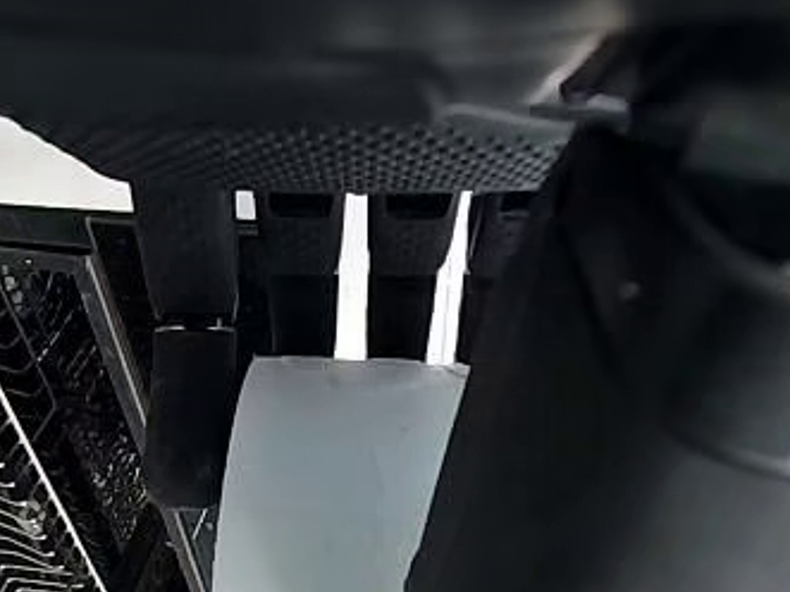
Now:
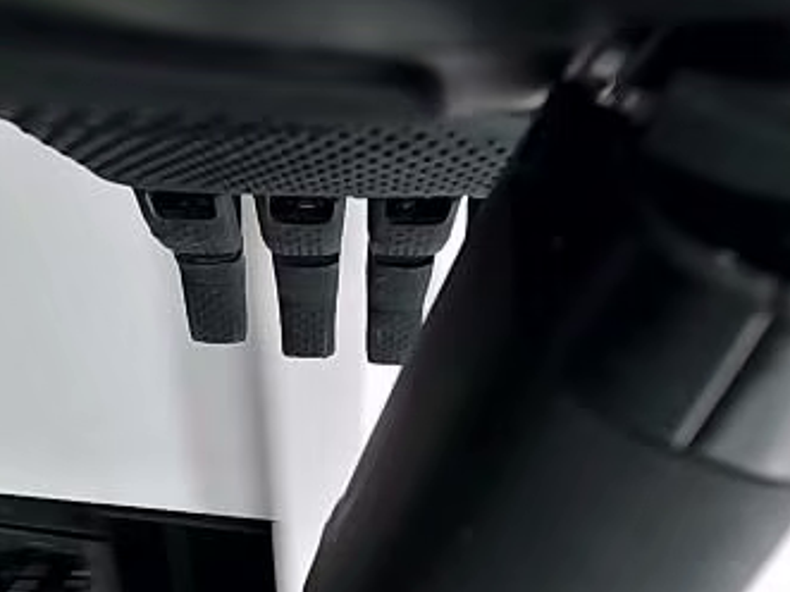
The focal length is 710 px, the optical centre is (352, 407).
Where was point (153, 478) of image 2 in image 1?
hidden
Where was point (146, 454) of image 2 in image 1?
hidden
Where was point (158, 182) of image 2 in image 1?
on the gripper
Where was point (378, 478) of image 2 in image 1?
on the gripper
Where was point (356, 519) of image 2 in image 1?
on the gripper
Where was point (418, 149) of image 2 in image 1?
on the gripper
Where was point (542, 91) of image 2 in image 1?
on the gripper
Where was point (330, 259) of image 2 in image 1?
on the gripper
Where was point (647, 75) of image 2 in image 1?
on the gripper
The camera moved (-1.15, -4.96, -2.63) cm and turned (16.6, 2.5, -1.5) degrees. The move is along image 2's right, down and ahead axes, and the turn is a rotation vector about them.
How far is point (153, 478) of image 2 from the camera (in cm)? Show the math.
Match in image 1: hidden, so can't triangulate
Estimated depth ~ 35.3 cm
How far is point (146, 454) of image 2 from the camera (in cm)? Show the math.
Match in image 1: hidden, so can't triangulate
Estimated depth ~ 34.7 cm
